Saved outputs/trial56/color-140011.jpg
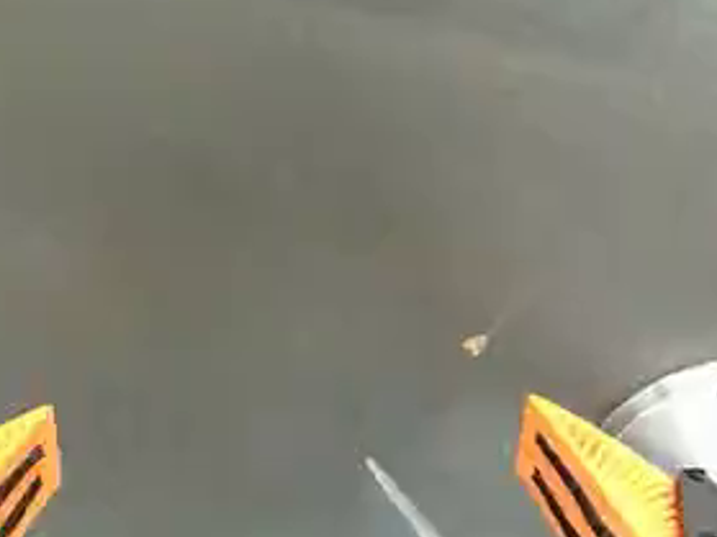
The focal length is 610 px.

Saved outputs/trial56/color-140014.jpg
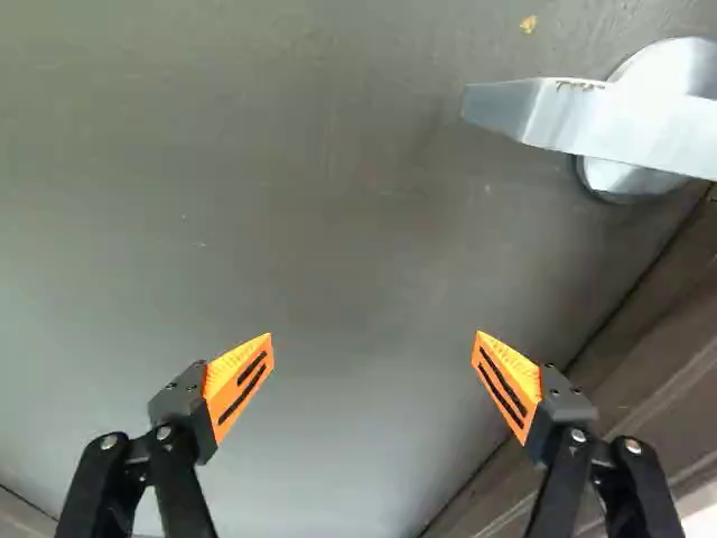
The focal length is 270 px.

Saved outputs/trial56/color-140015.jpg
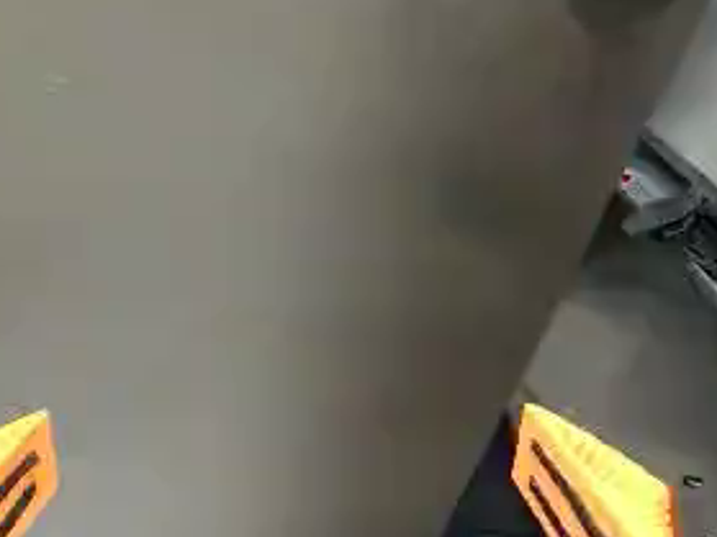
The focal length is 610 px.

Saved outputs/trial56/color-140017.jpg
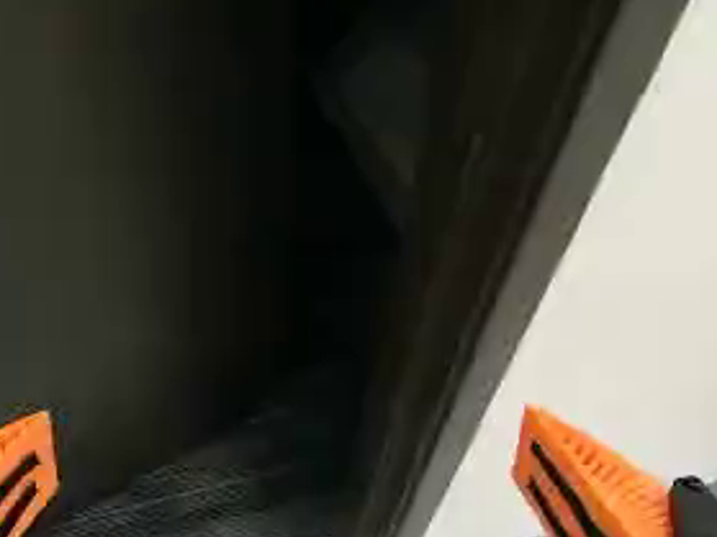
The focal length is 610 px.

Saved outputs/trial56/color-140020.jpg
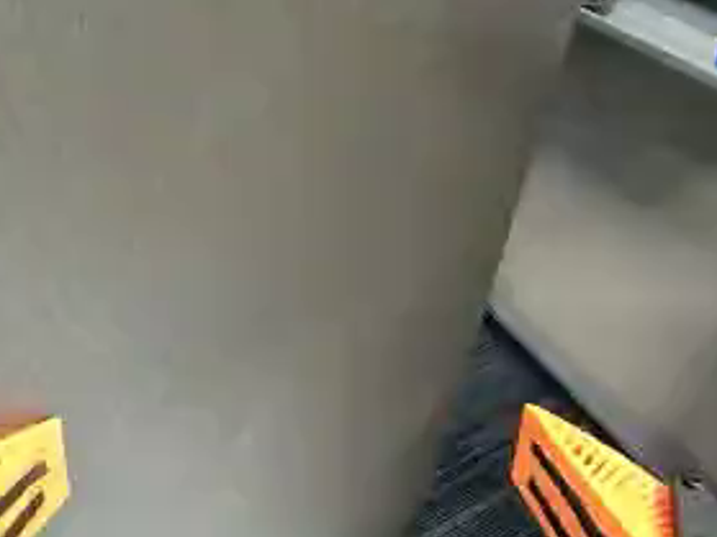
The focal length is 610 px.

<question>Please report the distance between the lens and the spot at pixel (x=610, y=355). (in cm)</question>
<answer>105.9 cm</answer>
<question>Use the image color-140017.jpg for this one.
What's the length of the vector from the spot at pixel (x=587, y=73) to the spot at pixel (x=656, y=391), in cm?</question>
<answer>41.1 cm</answer>
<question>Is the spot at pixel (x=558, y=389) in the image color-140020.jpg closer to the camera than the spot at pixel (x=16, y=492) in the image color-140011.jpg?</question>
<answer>no</answer>
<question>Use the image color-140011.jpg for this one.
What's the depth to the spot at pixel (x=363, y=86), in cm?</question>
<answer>16.3 cm</answer>
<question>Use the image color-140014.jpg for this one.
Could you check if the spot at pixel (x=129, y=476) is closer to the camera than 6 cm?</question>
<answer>no</answer>
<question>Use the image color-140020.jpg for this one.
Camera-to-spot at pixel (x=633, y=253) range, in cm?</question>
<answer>97.1 cm</answer>
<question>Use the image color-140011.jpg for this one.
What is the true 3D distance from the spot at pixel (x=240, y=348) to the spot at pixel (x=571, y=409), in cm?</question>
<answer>11.0 cm</answer>
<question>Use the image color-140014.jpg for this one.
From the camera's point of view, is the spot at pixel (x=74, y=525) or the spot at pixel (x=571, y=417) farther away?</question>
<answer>the spot at pixel (x=571, y=417)</answer>
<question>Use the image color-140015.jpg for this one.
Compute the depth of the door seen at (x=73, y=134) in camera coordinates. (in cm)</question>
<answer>28.3 cm</answer>
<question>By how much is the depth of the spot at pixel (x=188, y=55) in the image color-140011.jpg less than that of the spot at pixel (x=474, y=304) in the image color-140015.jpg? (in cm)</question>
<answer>29.3 cm</answer>
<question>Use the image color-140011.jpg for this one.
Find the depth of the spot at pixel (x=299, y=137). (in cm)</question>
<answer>16.6 cm</answer>
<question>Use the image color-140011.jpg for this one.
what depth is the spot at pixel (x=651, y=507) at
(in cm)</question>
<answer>13.9 cm</answer>
